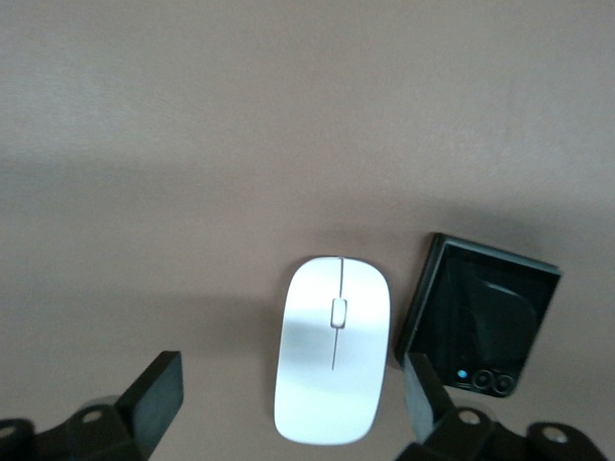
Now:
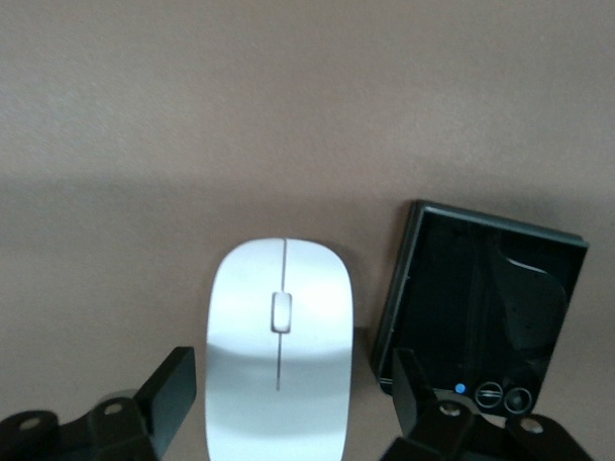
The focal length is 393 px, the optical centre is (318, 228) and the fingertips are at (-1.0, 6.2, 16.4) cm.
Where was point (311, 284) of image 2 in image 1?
[361, 294]
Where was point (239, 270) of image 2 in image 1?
[309, 279]
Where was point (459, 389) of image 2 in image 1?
[462, 375]
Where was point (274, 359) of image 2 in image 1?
[331, 346]
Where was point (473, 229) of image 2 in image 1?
[480, 258]
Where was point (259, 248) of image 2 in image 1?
[323, 263]
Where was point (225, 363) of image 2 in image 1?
[295, 346]
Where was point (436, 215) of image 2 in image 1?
[455, 247]
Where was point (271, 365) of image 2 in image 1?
[329, 350]
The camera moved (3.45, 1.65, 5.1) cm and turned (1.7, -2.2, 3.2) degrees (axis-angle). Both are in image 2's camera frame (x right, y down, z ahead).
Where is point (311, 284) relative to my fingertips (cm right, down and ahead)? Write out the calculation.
Same point in image 1: (361, 294)
Lens distortion: small
Without the rotation = (361, 294) rotated by (-1.7, 2.2, -3.2) degrees = (381, 303)
Parallax in x = 381 - 311 = 70 px
Pixels from centre = 381 - 318 = 63 px
Depth = (focal length × move right - pixels from centre × move ahead) / parallax = (393 × 3.45 - 63 × 5.1) / 70 = (1355.85 - 321.3) / 70 = 1034.55 / 70 = 14.8 cm
Right of the camera = (x - centre x) × depth / focal length = (311 - 318) × 14.8 / 393 = -0.3 cm
Down from the camera = (y - centre y) × depth / focal length = (284 - 228) × 14.8 / 393 = 2.1 cm
Offset = (right, down, depth) - fingertips = (-0.3, 2.1, 14.8) - (-1.0, 6.2, 16.4) = (0.7, -4.1, -1.6) cm
If I closed now, would that point be between the fingertips? no
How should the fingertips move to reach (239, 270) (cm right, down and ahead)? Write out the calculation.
Same point in image 1: (309, 279)
Lens distortion: small
Without the rotation = (309, 279) rotated by (-1.7, 2.2, -3.2) degrees = (327, 291)
Parallax in x = 327 - 239 = 88 px
Pixels from centre = 327 - 318 = 9 px
Depth = (focal length × move right - pixels from centre × move ahead) / parallax = (393 × 3.45 - 9 × 5.1) / 88 = (1355.85 - 45.9) / 88 = 1309.95 / 88 = 14.9 cm
Right of the camera = (x - centre x) × depth / focal length = (239 - 318) × 14.9 / 393 = -3.0 cm
Down from the camera = (y - centre y) × depth / focal length = (270 - 228) × 14.9 / 393 = 1.6 cm
Offset = (right, down, depth) - fingertips = (-3.0, 1.6, 14.9) - (-1.0, 6.2, 16.4) = (-2.0, -4.6, -1.5) cm
If I closed now, would that point be between the fingertips? no
